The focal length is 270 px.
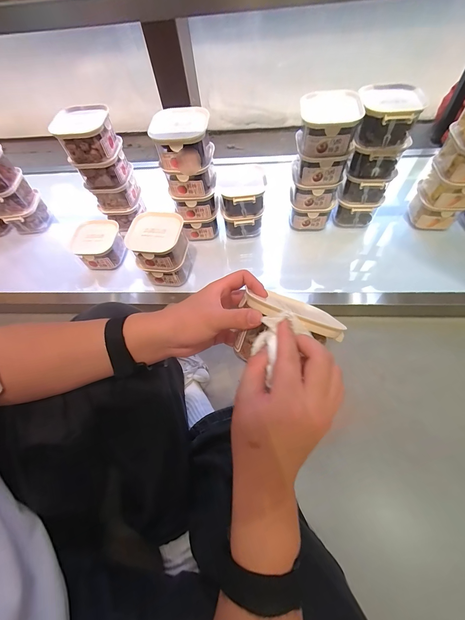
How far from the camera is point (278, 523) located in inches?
8.03

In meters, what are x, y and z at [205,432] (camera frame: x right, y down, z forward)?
(-0.043, 0.197, 0.436)

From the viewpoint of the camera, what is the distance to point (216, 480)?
0.370m

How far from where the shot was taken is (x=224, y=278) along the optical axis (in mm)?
337

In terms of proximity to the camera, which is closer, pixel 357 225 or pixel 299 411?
pixel 299 411

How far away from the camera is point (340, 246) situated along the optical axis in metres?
0.743

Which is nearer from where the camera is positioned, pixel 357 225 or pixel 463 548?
pixel 463 548

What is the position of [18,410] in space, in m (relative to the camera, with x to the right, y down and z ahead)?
(-0.274, 0.128, 0.346)

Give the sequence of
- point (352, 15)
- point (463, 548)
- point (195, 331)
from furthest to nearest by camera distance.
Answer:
1. point (352, 15)
2. point (463, 548)
3. point (195, 331)

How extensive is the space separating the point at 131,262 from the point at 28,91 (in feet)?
3.206

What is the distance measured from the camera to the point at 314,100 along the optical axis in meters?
0.541

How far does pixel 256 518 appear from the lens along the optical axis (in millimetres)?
206

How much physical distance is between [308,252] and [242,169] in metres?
0.291

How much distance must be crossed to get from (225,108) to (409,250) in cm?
95.1

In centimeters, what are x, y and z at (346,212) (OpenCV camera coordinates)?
(28.6, -24.4, 67.7)

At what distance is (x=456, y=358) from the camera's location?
21.36 inches

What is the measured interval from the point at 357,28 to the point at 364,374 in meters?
1.662

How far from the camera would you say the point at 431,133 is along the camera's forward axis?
1.003 m

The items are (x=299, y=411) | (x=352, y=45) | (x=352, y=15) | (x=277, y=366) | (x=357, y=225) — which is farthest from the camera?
(x=352, y=45)

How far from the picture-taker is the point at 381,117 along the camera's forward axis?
49.9 centimetres

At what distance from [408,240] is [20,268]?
112.7 centimetres

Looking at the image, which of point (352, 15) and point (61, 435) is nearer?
point (61, 435)

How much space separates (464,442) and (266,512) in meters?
0.483
